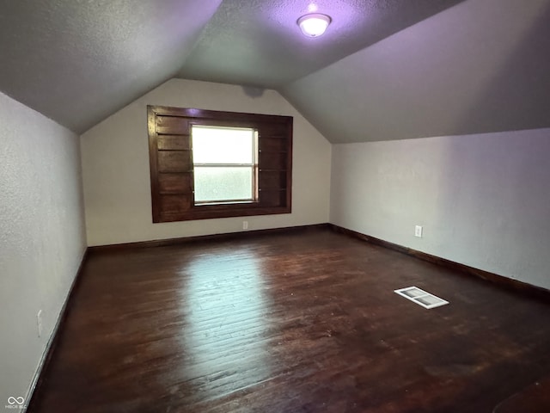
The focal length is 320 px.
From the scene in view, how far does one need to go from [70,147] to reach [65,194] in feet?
2.18

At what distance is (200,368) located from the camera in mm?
1824

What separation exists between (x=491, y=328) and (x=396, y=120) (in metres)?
2.42

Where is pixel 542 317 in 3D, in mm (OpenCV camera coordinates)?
(2044, 850, 2434)

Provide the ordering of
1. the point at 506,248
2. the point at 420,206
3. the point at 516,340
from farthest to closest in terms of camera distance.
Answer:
the point at 420,206, the point at 506,248, the point at 516,340

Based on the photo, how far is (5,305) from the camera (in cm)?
130

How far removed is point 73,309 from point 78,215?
1297 mm

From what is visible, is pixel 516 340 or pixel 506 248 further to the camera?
pixel 506 248

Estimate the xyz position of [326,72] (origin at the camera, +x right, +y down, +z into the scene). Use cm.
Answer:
(59, -155, 370)

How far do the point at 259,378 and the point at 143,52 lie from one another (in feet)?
7.10

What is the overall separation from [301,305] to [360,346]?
0.66 m

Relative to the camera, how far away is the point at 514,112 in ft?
8.93

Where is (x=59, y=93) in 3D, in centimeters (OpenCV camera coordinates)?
(-128, -67, 189)

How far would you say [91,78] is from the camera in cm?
199

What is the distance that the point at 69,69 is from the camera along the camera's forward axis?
5.30ft

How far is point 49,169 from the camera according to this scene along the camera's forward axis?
221cm

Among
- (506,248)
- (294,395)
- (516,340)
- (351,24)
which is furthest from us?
(506,248)

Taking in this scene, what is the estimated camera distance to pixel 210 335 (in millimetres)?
2170

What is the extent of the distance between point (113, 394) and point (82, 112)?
7.28 ft

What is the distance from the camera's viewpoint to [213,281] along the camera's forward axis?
3102 millimetres

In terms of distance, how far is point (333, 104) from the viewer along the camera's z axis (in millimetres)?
4246

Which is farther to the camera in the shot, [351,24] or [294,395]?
[351,24]
